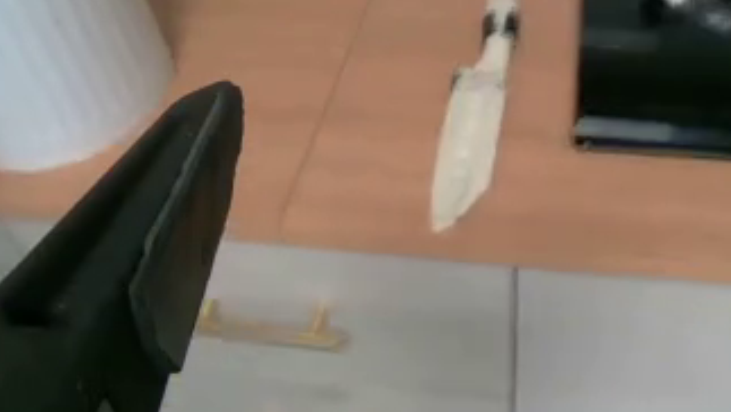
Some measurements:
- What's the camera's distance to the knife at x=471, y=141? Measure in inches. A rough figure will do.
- ~20 inches
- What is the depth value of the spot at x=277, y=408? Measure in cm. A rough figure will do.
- ~81 centimeters
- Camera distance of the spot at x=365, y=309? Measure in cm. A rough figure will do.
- ~59 centimeters
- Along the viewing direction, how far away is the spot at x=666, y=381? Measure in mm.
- ~589 millimeters
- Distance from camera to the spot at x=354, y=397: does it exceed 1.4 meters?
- No
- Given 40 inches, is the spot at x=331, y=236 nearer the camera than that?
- Yes
